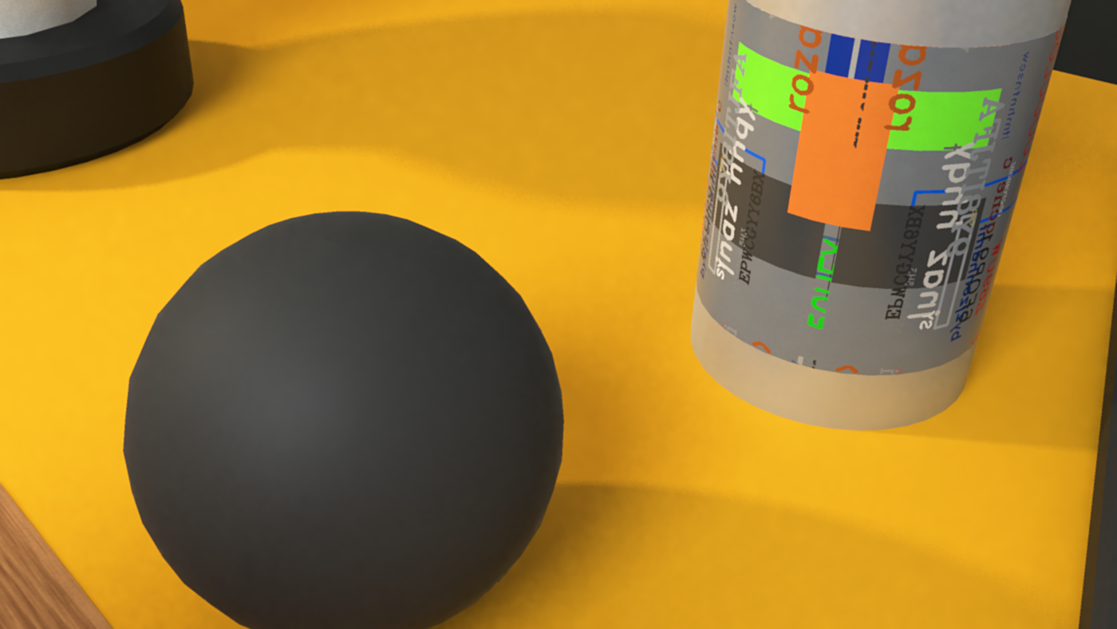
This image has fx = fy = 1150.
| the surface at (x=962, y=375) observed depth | 26.3 cm |
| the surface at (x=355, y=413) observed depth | 15.9 cm |
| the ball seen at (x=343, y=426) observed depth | 15.8 cm |
